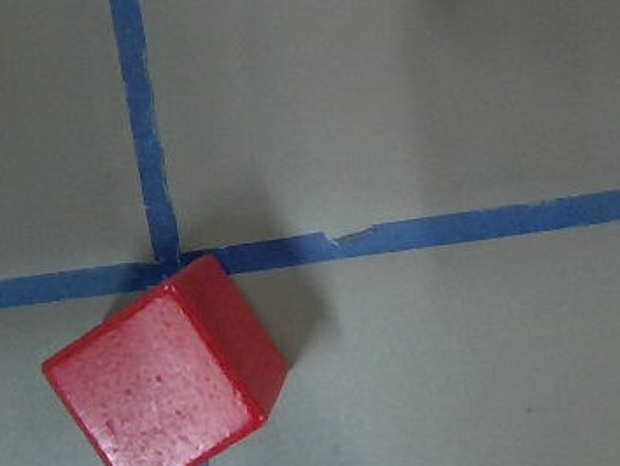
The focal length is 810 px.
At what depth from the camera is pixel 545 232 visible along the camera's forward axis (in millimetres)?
261

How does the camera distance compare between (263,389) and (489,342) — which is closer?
(263,389)

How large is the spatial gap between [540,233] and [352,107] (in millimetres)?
73

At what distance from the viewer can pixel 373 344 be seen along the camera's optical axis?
10.74 inches

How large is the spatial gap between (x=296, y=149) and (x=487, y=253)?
7.1cm

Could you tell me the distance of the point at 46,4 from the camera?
0.889 ft

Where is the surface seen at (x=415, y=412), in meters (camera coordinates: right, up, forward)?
(0.036, -0.060, 0.274)

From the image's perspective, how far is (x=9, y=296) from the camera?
28.6 centimetres

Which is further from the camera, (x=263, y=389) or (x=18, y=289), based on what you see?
(x=18, y=289)

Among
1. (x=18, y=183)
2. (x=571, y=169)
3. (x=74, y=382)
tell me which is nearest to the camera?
(x=74, y=382)

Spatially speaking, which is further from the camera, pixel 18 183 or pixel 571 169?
pixel 18 183

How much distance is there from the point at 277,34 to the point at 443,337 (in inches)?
4.46

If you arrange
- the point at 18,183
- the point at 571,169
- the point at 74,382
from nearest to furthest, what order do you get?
the point at 74,382
the point at 571,169
the point at 18,183

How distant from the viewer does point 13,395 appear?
291 millimetres

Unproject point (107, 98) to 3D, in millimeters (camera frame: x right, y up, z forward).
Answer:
(-68, 45, 273)

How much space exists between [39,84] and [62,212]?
0.143ft

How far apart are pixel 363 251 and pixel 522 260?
0.169 ft

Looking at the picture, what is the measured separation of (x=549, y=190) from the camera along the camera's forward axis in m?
0.259

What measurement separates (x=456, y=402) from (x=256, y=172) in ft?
0.332

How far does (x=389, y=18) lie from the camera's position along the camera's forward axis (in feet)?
0.849

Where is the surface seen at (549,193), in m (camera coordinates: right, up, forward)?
(0.076, 0.013, 0.259)

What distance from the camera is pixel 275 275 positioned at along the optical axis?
0.900ft

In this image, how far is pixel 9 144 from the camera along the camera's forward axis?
279 millimetres
